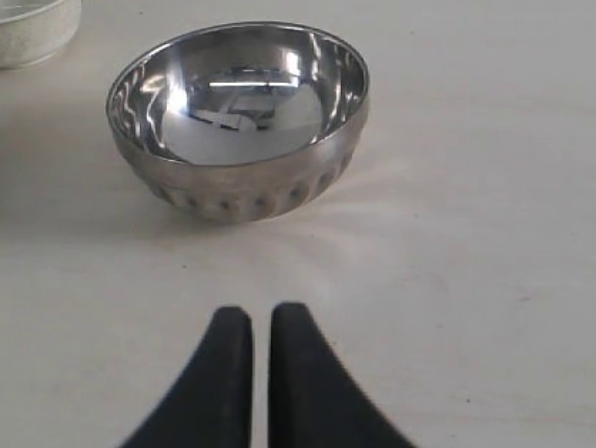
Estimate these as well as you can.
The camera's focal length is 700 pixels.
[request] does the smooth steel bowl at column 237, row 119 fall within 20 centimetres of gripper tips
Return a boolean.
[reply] false
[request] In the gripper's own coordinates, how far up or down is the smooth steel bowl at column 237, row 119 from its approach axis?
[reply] down: 3.6 centimetres
